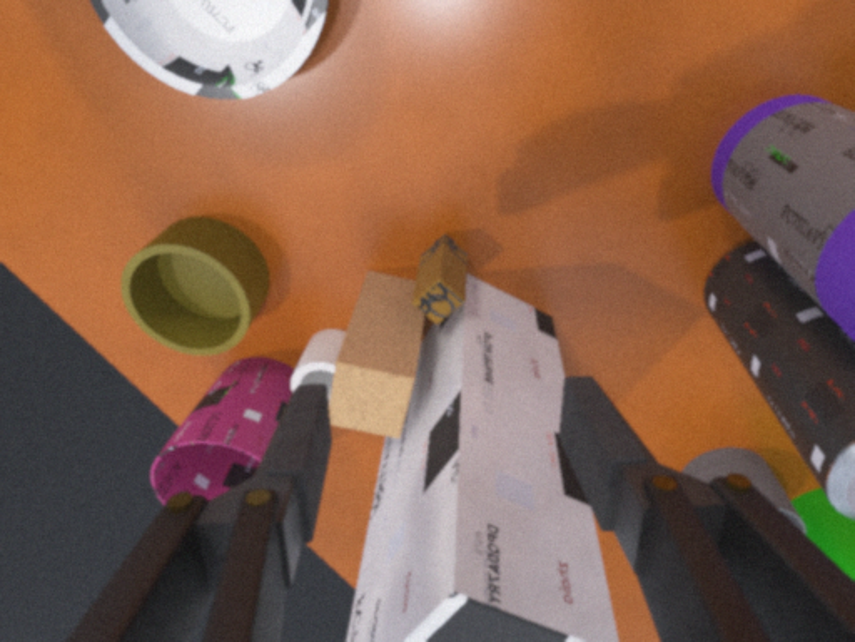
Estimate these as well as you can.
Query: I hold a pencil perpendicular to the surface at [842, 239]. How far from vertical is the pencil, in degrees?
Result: 90
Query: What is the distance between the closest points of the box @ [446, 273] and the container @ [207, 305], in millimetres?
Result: 84
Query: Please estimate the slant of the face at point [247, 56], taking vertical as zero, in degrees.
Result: 49
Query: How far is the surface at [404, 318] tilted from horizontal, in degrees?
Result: 90
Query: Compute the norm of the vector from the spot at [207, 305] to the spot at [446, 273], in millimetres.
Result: 147
